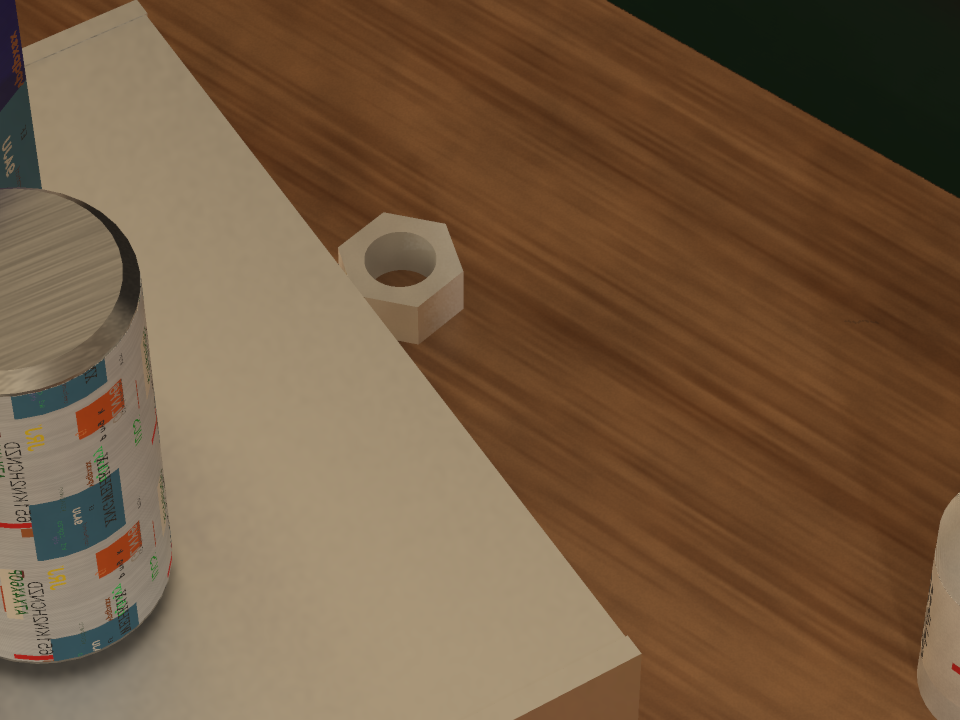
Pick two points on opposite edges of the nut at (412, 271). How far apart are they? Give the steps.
Actual size ≈ 4.3 cm
Endpoints: (373, 220), (449, 319)
Size in pixels = √((449 − 373)² + (319 − 220)²) = 125 px
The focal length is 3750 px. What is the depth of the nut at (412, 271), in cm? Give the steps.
Depth = focal length × actual size / size in pixels = 3750 × 4.3 / 125 = 129.0 cm
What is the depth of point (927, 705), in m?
1.194
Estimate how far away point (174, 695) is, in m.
0.983
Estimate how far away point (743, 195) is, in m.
1.331
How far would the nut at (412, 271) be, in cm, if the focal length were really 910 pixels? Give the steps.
Depth = focal length × actual size / size in pixels = 910 × 4.3 / 125 = 31.3 cm
